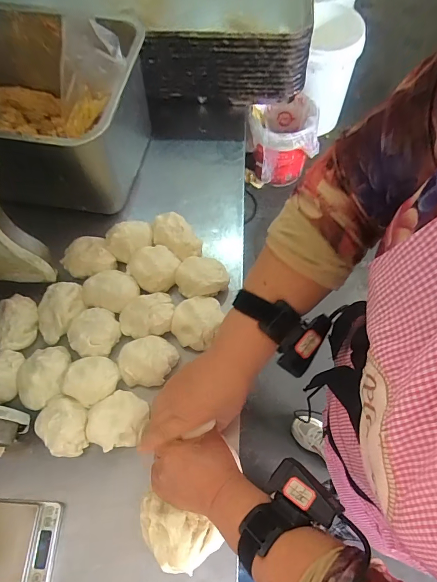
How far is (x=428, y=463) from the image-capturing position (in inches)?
7.19

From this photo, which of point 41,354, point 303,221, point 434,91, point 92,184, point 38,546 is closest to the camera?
point 434,91

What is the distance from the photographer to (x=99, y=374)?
0.464 meters

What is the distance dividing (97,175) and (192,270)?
0.187 m

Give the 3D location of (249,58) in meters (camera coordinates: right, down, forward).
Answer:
(0.054, -0.368, 0.711)

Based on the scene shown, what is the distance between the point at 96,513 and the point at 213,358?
10.14 inches

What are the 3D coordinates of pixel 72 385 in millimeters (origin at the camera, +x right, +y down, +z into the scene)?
(-186, 125, 451)

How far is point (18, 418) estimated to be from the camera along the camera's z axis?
0.432 m

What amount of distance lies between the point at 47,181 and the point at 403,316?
0.537 m

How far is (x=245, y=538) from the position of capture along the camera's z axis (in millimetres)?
282

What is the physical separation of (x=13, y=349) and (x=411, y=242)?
0.505 meters

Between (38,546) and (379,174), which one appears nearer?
(379,174)

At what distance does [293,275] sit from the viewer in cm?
35.0

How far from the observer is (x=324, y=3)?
2008 millimetres

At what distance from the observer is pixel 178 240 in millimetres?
583

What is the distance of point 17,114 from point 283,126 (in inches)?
51.23

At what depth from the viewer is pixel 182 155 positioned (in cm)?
71.2

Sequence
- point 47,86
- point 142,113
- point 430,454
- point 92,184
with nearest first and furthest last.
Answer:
point 430,454, point 92,184, point 142,113, point 47,86

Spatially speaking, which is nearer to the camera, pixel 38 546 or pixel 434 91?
pixel 434 91

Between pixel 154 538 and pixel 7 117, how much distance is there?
2.393 feet

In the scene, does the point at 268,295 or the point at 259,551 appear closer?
the point at 259,551

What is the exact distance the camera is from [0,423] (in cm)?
41.0

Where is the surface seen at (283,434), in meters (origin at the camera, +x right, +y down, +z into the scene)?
(0.224, 0.507, 1.165)
